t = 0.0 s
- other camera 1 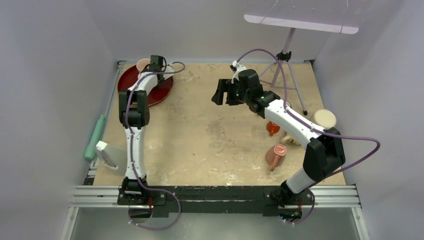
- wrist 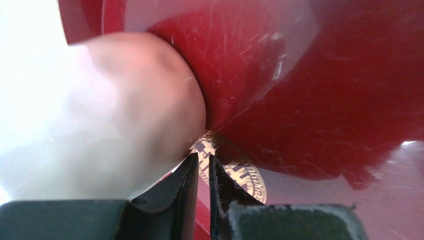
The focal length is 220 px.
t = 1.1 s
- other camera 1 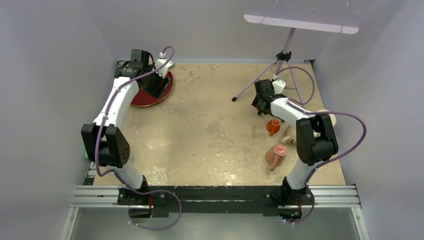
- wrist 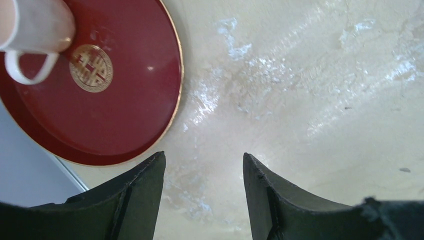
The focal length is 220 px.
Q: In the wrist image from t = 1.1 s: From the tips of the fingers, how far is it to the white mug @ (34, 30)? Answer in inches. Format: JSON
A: {"answer_in": 10.6}
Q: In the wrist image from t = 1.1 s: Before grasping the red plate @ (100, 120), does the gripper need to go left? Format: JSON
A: {"answer": true}
